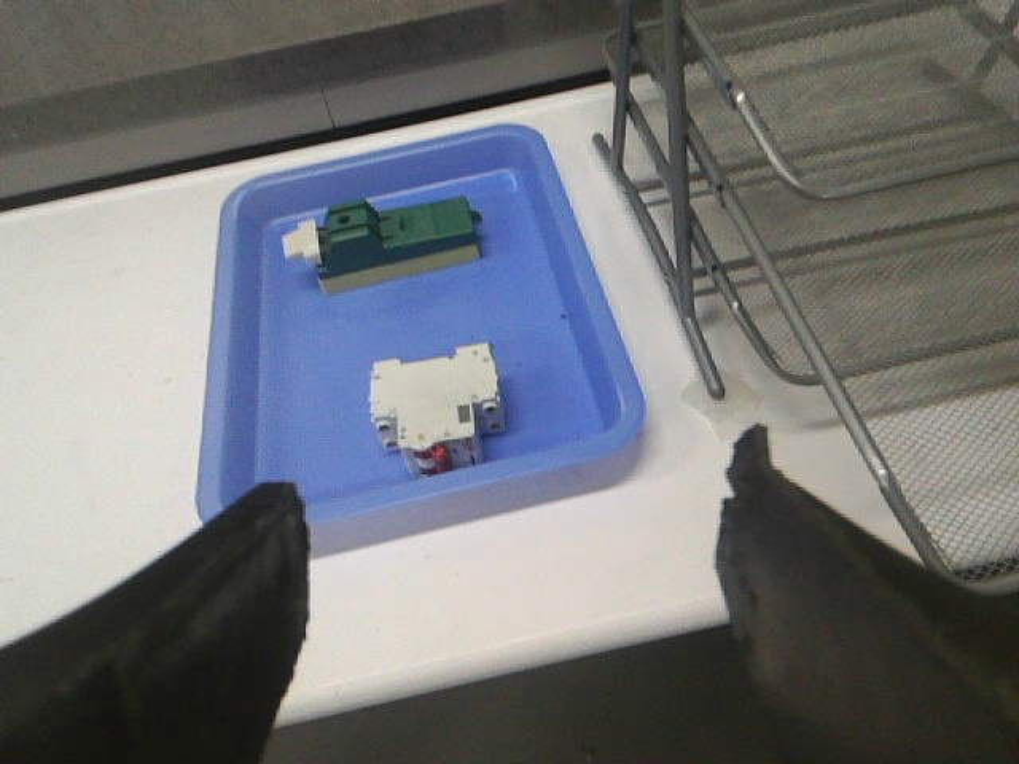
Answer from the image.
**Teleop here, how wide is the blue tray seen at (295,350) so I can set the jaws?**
The real-world width of the blue tray seen at (295,350) is close to 25.8 cm.

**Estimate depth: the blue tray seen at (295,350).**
The blue tray seen at (295,350) lies at roughly 54.5 cm from the camera.

